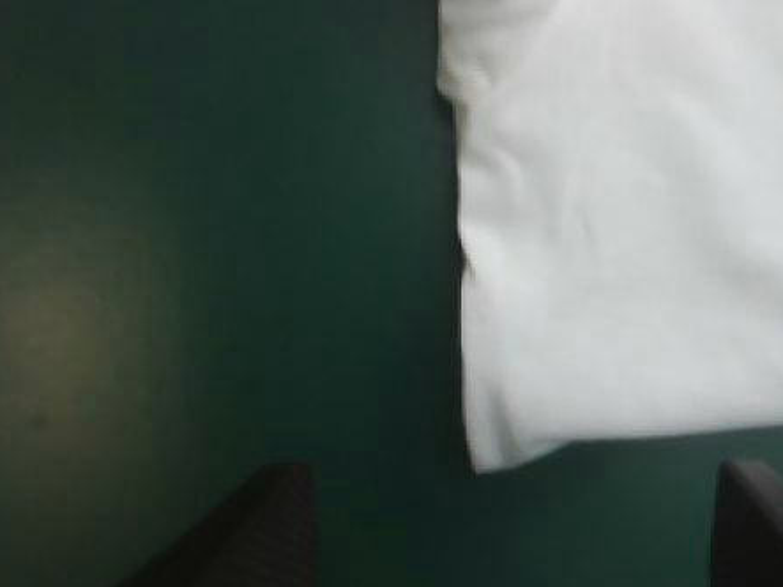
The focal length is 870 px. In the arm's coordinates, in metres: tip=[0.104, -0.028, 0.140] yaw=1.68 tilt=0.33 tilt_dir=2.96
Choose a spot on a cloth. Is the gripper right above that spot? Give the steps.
Cloth: at (773, 147)
Where the gripper would land: (491, 430)
Gap right in the image ≈ 0.065 m
Gap up in the image ≈ 0.058 m
Image right, in the arm's axes = (cos(yaw), sin(yaw)) = (cos(1.68), sin(1.68)) = (-0.109, 0.994)
Image up, in the arm's axes = (-sin(yaw), cos(yaw)) = (-0.994, -0.109)
Move = gap right * image right + gap up * image up = 0.065 * (-0.109, 0.994) + 0.058 * (-0.994, -0.109) = (-0.065, 0.058) m
Target = tip + move = (0.104, -0.028) + (-0.065, 0.058) = (0.039, 0.030) m
Distance to move = sqrt((-0.065)^2 + 0.058^2) = 0.087 m
Lined up (within 0.02 m)? 0.087 >= 0.02, so no
